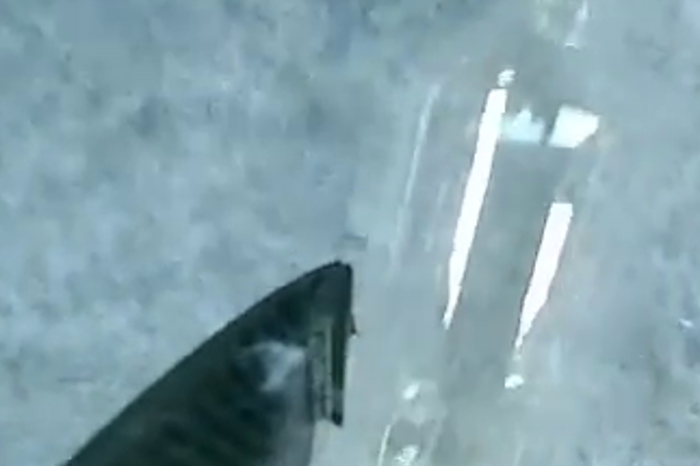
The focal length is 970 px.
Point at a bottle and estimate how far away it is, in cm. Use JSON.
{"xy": [475, 291], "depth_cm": 18.0}
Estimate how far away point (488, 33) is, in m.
0.164
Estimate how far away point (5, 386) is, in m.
0.182
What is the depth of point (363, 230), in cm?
17.5
